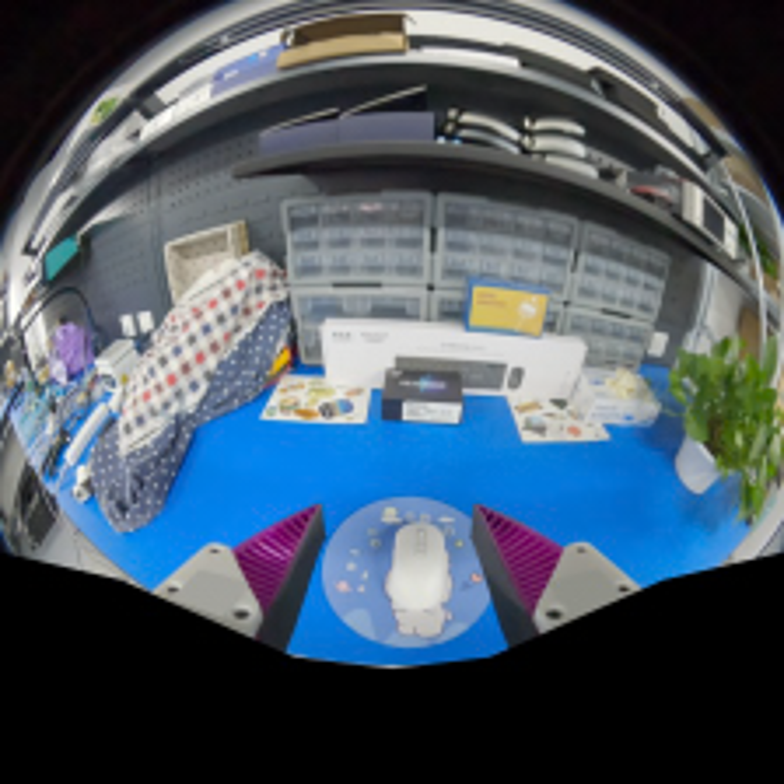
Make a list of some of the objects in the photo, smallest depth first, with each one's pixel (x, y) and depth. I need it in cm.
1. white computer mouse: [418, 586], 28.5 cm
2. round blue mouse pad: [355, 582], 31.4 cm
3. clear plastic drawer cabinet: [617, 271], 47.4 cm
4. clear plastic drawer cabinet: [477, 236], 49.1 cm
5. yellow and blue box: [491, 306], 50.4 cm
6. clear plastic drawer cabinet: [383, 236], 51.3 cm
7. cardboard box: [589, 400], 52.4 cm
8. checkered cloth: [229, 299], 52.9 cm
9. small black box: [425, 397], 53.3 cm
10. sticker sheet: [540, 421], 55.1 cm
11. clear plastic drawer cabinet: [614, 341], 57.4 cm
12. cardboard box: [355, 351], 58.5 cm
13. sticker sheet: [299, 400], 60.1 cm
14. clear plastic drawer cabinet: [313, 306], 60.5 cm

